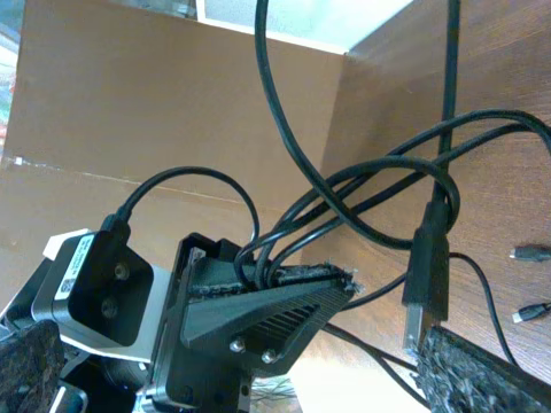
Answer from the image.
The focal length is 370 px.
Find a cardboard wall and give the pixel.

(145, 103)

